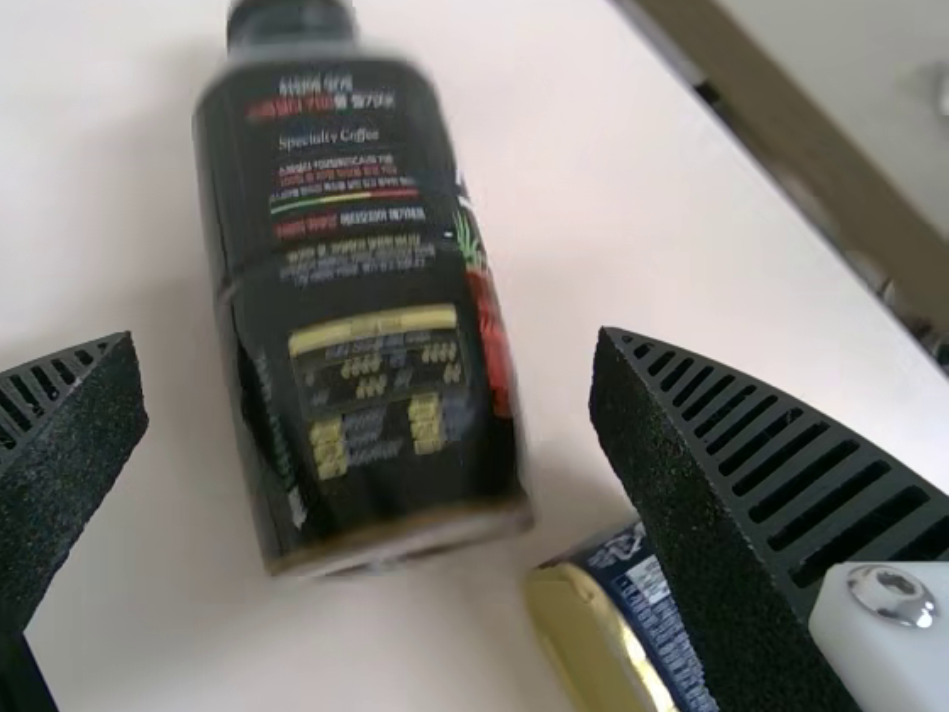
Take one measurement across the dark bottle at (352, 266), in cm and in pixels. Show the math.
True size: about 6.0 cm
Edges: (215, 292), (480, 243)
Size in the image = sqrt((480 - 215)^2 + (292 - 243)^2) = 269 px
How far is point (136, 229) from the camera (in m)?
0.214
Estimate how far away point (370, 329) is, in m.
0.135
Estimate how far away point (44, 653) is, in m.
0.164
